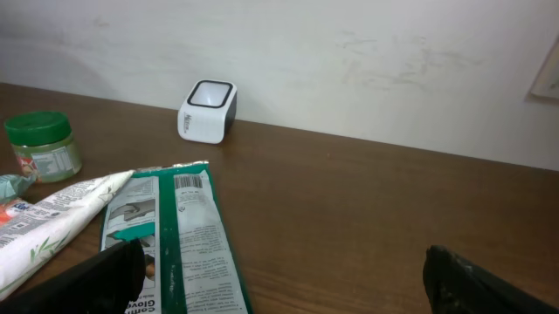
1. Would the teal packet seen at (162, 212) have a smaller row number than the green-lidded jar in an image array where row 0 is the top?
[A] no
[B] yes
[A] no
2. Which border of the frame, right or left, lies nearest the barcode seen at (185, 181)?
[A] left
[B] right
[A] left
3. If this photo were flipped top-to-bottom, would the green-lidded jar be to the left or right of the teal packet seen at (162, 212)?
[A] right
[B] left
[B] left
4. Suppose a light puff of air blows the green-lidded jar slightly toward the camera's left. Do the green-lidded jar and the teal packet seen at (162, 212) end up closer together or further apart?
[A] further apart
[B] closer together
[A] further apart
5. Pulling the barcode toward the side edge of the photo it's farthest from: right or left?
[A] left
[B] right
[B] right
